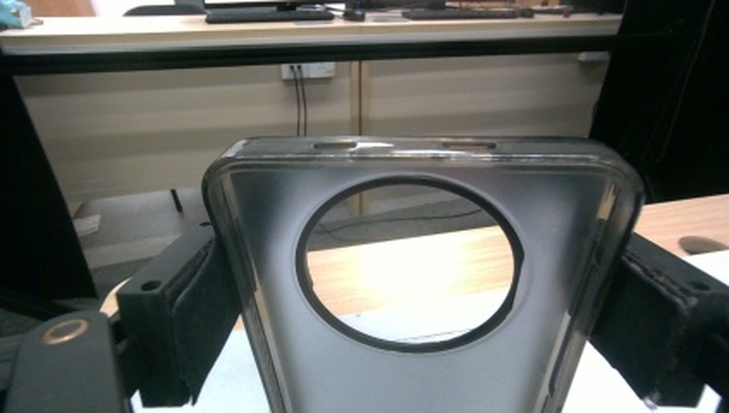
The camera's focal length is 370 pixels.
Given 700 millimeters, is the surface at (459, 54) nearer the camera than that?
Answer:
nope
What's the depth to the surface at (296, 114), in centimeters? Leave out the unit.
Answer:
126.6
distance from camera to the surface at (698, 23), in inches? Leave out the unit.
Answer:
41.3
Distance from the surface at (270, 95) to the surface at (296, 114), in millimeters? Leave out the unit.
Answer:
104
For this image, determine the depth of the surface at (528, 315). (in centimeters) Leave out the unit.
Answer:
7.9
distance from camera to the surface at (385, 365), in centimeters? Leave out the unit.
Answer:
8.8
